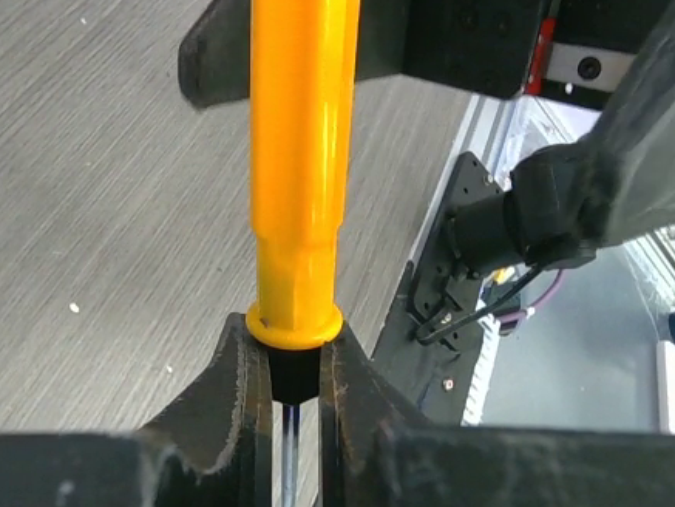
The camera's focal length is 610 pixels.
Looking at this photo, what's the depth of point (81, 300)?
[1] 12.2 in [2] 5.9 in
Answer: [1] 12.2 in
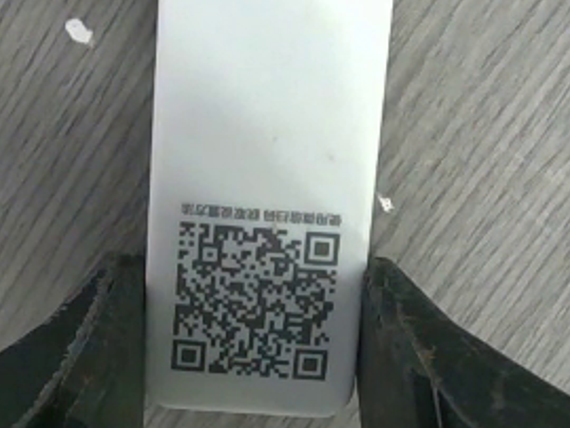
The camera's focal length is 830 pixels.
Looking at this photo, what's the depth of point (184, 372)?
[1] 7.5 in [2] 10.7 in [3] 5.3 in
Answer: [3] 5.3 in
